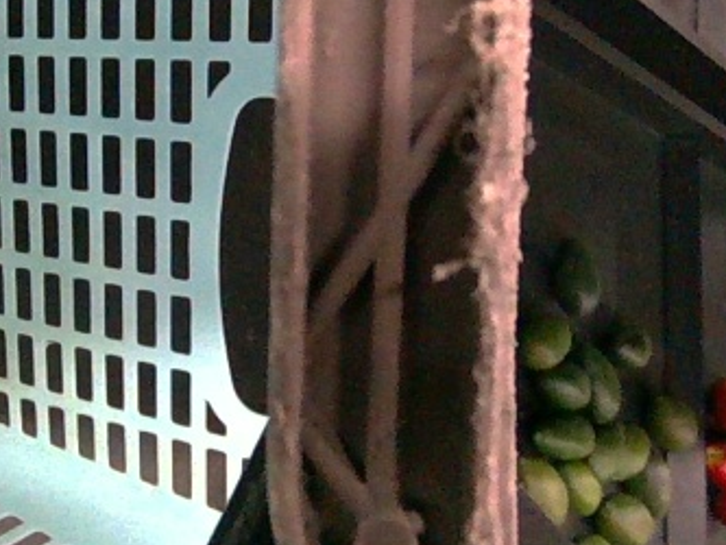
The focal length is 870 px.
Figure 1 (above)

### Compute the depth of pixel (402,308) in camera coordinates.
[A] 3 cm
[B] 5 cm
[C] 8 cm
C

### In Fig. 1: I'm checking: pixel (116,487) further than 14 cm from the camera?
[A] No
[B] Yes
B

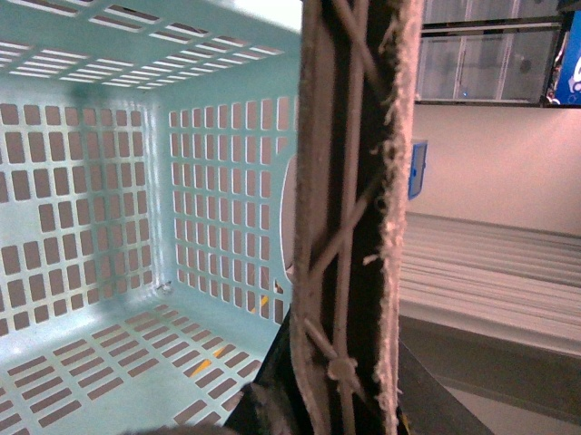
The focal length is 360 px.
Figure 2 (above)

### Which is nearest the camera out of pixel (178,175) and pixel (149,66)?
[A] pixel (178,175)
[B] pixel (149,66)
B

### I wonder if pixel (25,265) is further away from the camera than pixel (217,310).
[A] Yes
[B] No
B

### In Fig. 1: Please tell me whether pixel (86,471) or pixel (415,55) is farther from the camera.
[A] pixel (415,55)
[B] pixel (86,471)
B

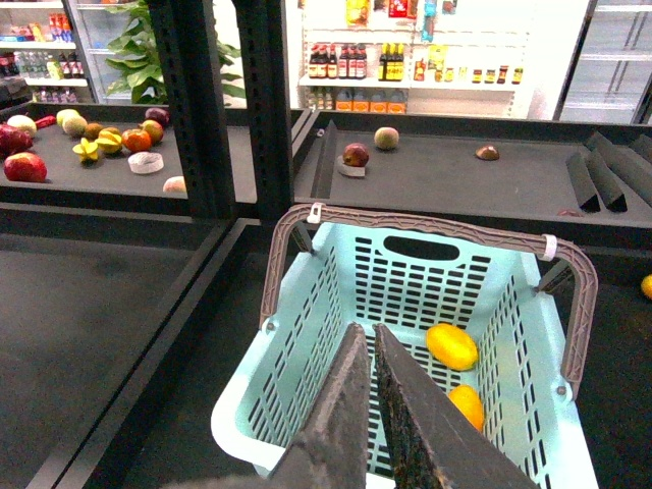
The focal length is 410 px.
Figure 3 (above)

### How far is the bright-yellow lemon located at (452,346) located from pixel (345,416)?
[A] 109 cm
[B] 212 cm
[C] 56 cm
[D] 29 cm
C

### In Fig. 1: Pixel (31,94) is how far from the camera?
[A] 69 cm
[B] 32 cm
B

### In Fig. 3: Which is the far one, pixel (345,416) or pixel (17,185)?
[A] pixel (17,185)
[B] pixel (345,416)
A

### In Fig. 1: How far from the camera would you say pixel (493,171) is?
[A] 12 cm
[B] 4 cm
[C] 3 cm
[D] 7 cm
D

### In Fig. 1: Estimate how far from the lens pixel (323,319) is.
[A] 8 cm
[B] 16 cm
A

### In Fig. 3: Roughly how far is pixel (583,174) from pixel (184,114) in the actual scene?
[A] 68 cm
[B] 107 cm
B

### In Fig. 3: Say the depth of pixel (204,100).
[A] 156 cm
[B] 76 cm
B

